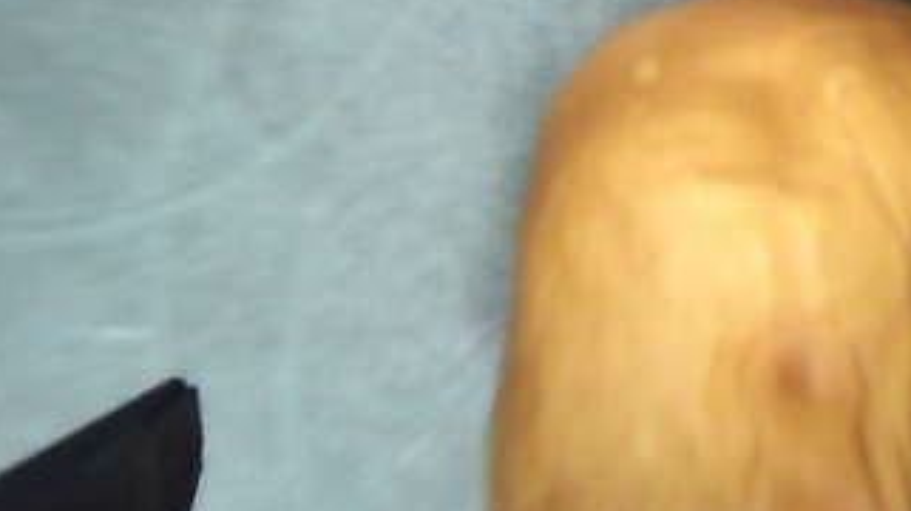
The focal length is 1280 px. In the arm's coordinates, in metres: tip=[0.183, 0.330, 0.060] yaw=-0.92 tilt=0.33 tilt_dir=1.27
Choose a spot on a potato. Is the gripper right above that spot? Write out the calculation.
Potato: pixel (762, 231)
Where the gripper would land: (652, 420)
Gap right in the picture ≈ 0.011 m
Gap up in the picture ≈ 0.021 m
Picture right, in the arm's axes = (cos(yaw), sin(yaw)) = (cos(-0.92), sin(-0.92)) = (0.606, -0.796)
Picture up, in the arm's axes = (-sin(yaw), cos(yaw)) = (0.796, 0.606)
Move = gap right * picture right + gap up * picture up = 0.011 * (0.606, -0.796) + 0.021 * (0.796, 0.606) = (0.023, 0.004) m
Goal = tip + move = (0.183, 0.330) + (0.023, 0.004) = (0.206, 0.334) m
Distance to move = sqrt(0.023^2 + 0.004^2) = 0.023 m
Lined up (within 0.02 m)? 0.023 >= 0.02, so no
